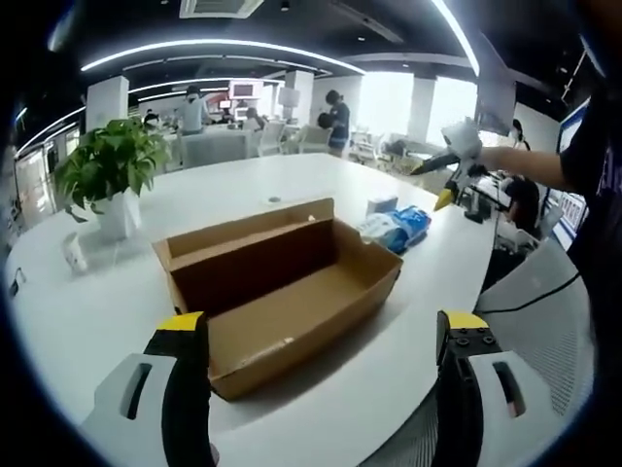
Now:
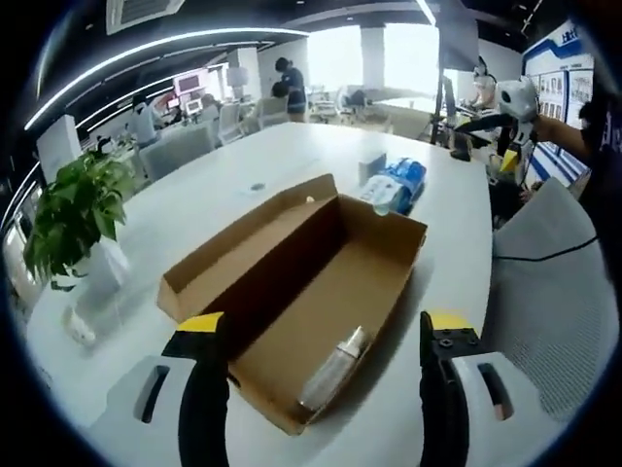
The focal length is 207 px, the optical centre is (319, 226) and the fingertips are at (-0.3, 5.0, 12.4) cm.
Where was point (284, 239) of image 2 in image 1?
[271, 238]
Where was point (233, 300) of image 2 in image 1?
[212, 274]
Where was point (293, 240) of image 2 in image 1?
[280, 242]
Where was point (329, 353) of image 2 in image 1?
[273, 343]
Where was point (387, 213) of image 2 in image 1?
[370, 242]
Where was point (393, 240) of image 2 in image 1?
[370, 268]
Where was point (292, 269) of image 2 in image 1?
[272, 267]
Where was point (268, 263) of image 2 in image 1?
[253, 254]
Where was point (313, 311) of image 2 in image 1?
[277, 308]
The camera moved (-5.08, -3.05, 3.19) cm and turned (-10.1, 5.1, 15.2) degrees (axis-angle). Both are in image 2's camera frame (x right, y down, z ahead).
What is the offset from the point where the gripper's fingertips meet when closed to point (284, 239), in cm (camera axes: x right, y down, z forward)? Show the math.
Match in image 1: (271, 238)
Lens distortion: small
Without the rotation = (271, 238) rotated by (10.1, -5.1, -15.2) degrees = (251, 217)
Shift in x = 251 - 284 = -33 px
Pixels from centre = 251 - 319 = -68 px
Depth = (focal length × move right - pixels from centre × move ahead) / shift = (207 × (-5.08) - (-68) × 3.19) / (-33) = (-1051.56 - (-216.92)) / (-33) = -834.64 / (-33) = 25.3 cm
Right of the camera ≈ -4.4 cm
Down from the camera ≈ 1.7 cm
Offset = (right, down, depth) - fingertips = (-4.4, 1.7, 25.3) - (-0.3, 5.0, 12.4) = (-4.1, -3.3, 12.9) cm
If I closed now, would that point be between the fingertips? no
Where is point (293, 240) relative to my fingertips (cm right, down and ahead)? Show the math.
Match in image 1: (280, 242)
Lens distortion: small
Without the rotation = (280, 242) rotated by (10.1, -5.1, -15.2) degrees = (262, 218)
Shift in x = 262 - 293 = -31 px
Pixels from centre = 262 - 319 = -57 px
Depth = (focal length × move right - pixels from centre × move ahead) / shift = (207 × (-5.08) - (-57) × 3.19) / (-31) = (-1051.56 - (-181.83)) / (-31) = -869.73 / (-31) = 28.1 cm
Right of the camera = (x - centre x) × depth / focal length = (293 - 319) × 28.1 / 207 = -3.5 cm
Down from the camera = (y - centre y) × depth / focal length = (240 - 226) × 28.1 / 207 = 1.9 cm
Offset = (right, down, depth) - fingertips = (-3.5, 1.9, 28.1) - (-0.3, 5.0, 12.4) = (-3.2, -3.1, 15.7) cm
If I closed now, would that point be between the fingertips? no
